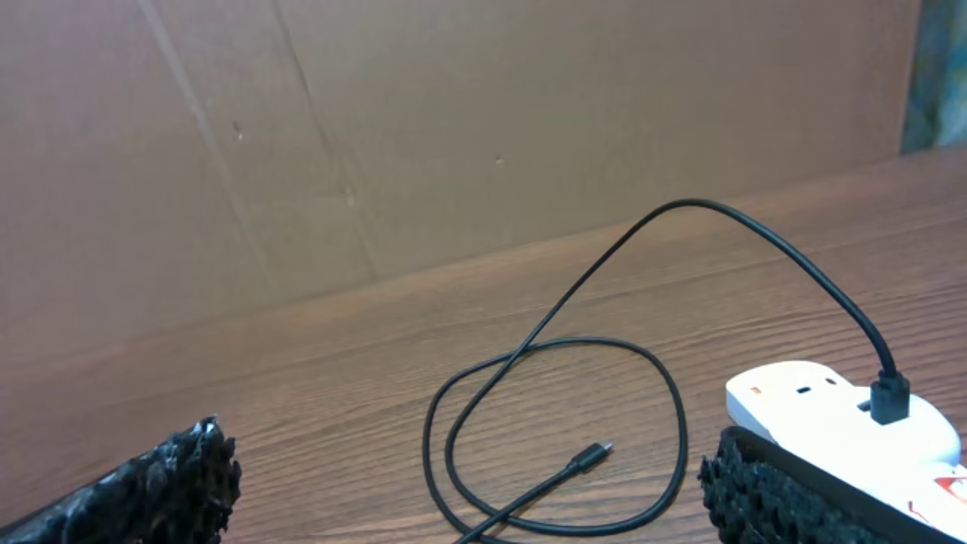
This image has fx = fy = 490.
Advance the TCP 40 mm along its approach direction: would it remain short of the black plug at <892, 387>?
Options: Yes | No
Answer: Yes
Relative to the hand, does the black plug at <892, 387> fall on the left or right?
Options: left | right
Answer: right
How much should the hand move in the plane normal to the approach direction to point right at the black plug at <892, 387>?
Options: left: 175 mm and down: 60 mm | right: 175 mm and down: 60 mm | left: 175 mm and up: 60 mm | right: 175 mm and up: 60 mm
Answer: right: 175 mm and down: 60 mm
